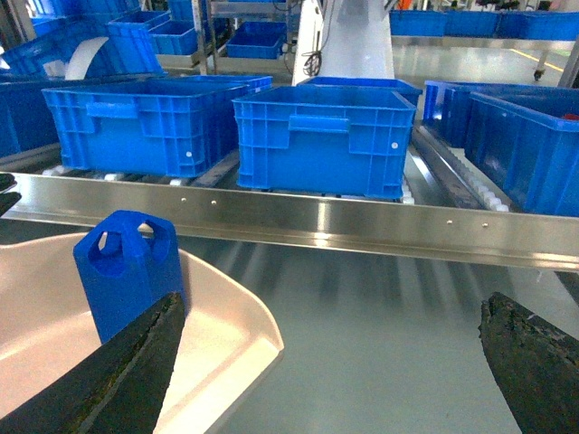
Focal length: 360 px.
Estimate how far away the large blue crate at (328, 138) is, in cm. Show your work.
Real span: about 29.5 cm
Edge pixels: (239, 132), (407, 145)
Apparent span = sqrt((407 - 239)^2 + (145 - 132)^2) = 169 px
Depth = focal length * real span / apparent span = 360 * 29.5 / 169 = 62.8 cm
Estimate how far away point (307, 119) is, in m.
0.60
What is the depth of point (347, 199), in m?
0.61
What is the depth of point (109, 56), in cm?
118.7
